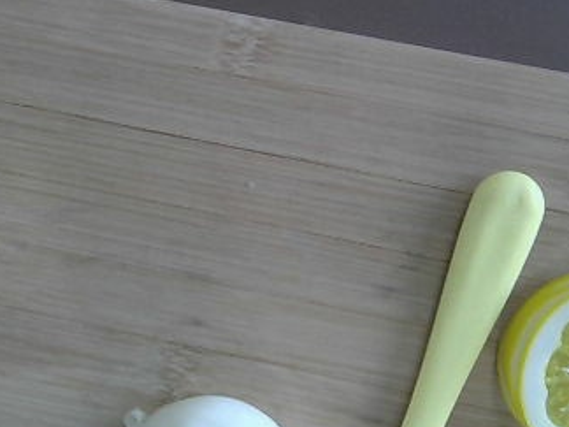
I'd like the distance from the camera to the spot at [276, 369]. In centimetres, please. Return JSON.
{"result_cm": 27.0}

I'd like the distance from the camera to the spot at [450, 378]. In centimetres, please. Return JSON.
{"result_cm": 26.0}

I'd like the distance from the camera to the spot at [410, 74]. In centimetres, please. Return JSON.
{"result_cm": 25.6}

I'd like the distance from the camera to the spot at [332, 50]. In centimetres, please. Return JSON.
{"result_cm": 25.6}

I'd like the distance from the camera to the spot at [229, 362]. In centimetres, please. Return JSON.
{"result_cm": 27.0}

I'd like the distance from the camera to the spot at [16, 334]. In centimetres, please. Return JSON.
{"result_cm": 27.1}

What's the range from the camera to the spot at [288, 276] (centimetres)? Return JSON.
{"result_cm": 26.5}

